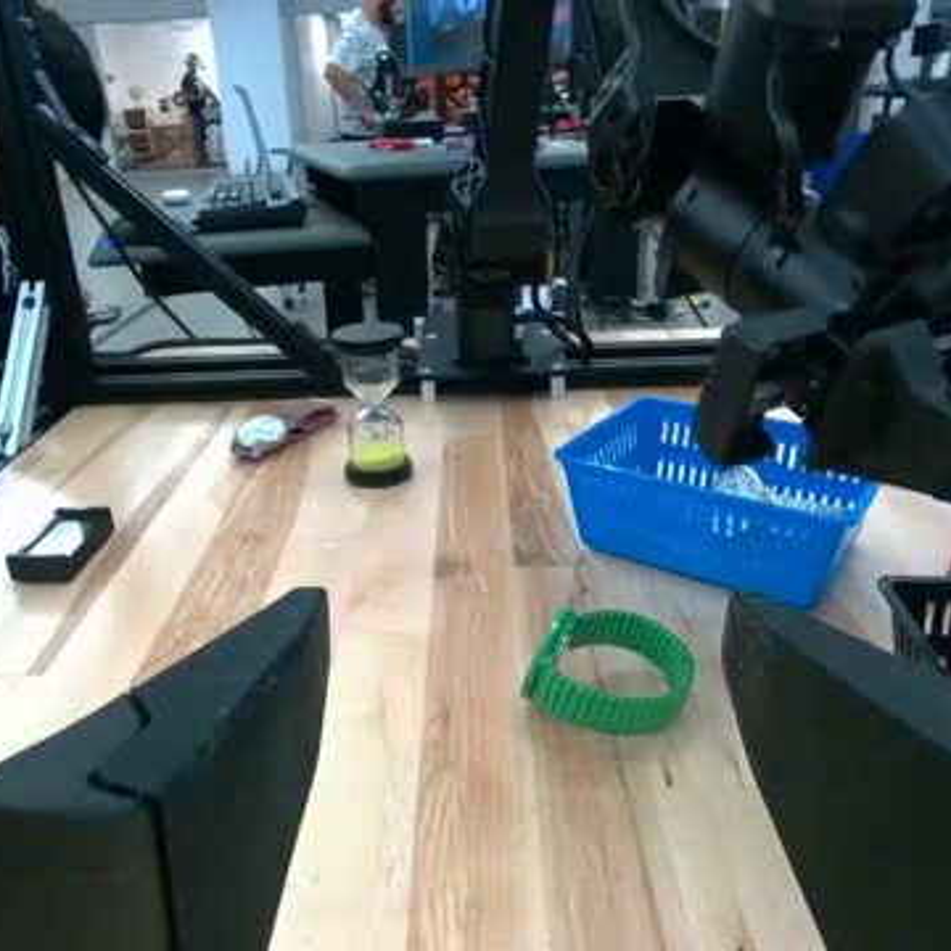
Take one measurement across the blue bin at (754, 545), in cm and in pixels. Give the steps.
True size ≈ 15.4 cm
Opposite edges: (560, 448), (858, 533)
Apparent size = sqrt((858 - 560)^2 + (533 - 448)^2) = 310 px
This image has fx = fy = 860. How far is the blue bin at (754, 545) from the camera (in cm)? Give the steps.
Depth = focal length * true size / apparent size = 860 * 15.4 / 310 = 42.7 cm
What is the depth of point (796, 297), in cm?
32.5
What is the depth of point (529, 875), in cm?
28.4
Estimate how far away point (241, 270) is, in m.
1.146
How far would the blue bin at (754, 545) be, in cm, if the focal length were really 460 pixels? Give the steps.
Depth = focal length * true size / apparent size = 460 * 15.4 / 310 = 22.9 cm
